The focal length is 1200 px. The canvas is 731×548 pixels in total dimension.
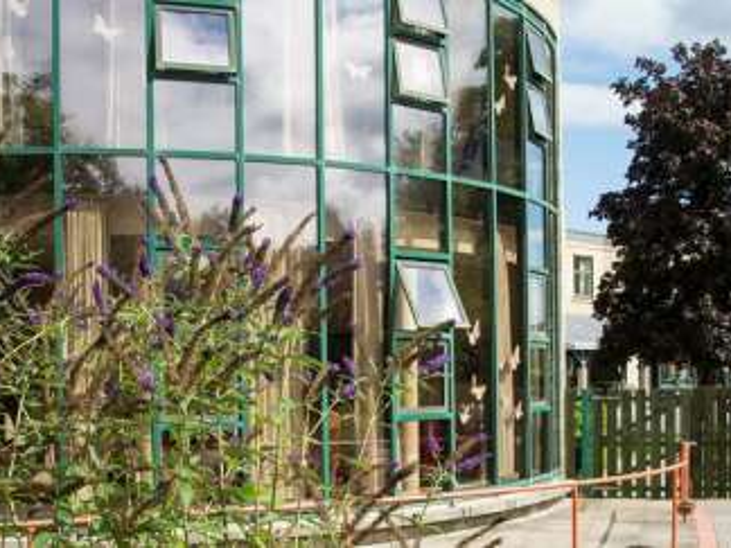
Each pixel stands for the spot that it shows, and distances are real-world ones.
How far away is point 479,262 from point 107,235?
3713mm

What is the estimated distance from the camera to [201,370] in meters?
3.06

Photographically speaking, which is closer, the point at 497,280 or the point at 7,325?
the point at 7,325

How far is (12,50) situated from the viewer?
9984 mm

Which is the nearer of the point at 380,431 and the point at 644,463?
the point at 380,431

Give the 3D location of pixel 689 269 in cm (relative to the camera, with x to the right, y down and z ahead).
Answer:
(700, -10, 2558)

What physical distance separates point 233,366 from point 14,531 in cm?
70

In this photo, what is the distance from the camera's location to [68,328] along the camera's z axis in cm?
366

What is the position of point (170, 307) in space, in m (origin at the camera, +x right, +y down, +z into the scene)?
(-0.54, 0.09, 3.35)

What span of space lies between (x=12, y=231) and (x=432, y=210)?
8.15 meters

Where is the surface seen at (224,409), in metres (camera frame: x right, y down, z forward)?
(-0.36, 0.34, 3.07)

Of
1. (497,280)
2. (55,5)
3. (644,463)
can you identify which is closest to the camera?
(55,5)

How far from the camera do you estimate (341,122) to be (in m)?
10.7

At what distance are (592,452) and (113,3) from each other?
939cm

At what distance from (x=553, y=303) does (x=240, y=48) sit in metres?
5.10

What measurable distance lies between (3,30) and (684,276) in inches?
733

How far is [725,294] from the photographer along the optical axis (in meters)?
25.4

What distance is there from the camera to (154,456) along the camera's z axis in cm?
317

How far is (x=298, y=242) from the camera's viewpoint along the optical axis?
10.5 metres

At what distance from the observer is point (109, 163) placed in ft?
32.8

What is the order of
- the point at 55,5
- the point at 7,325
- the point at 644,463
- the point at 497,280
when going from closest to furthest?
the point at 7,325 → the point at 55,5 → the point at 497,280 → the point at 644,463

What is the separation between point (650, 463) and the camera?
52.9ft

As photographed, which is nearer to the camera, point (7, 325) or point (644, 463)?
point (7, 325)
